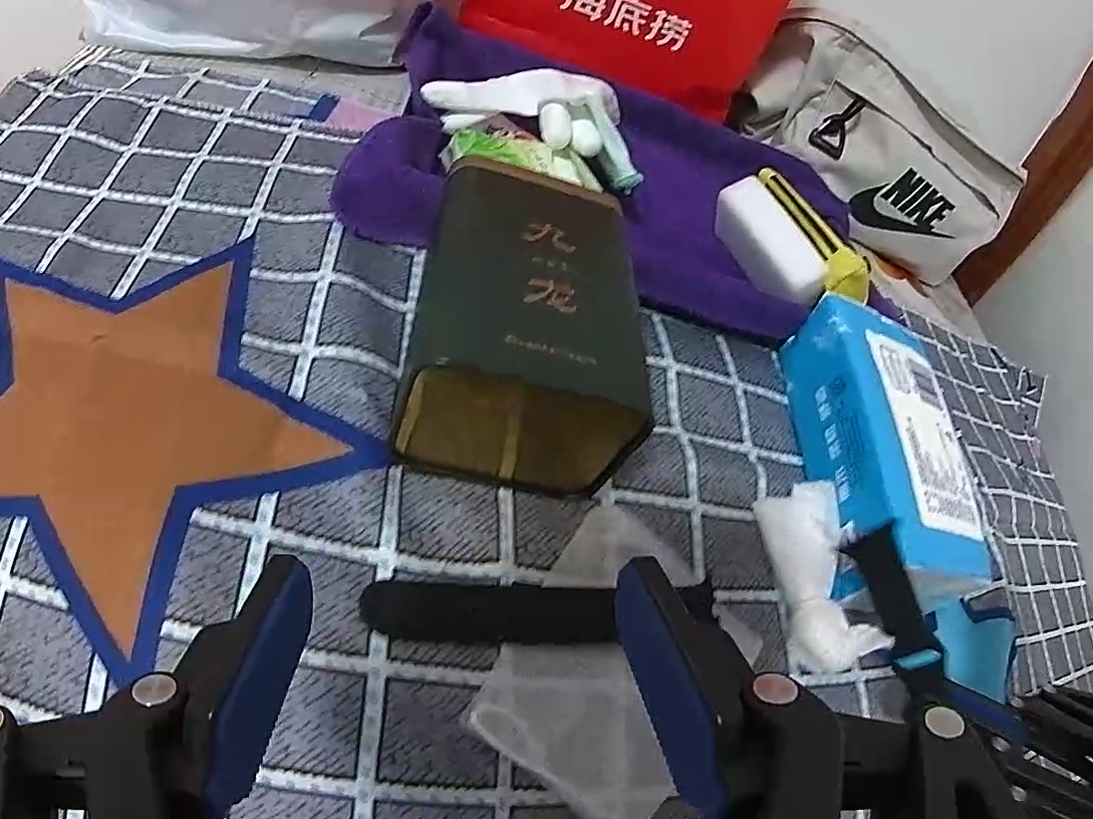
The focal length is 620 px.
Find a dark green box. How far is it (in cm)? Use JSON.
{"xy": [526, 359], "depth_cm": 18.5}
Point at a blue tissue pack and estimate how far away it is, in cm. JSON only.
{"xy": [872, 418], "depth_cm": 24.0}
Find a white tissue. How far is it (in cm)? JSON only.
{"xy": [800, 527], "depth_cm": 24.6}
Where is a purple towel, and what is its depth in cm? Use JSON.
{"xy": [386, 187], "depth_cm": 26.6}
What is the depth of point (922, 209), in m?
0.429
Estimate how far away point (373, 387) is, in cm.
23.6
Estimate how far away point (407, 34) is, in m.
0.364
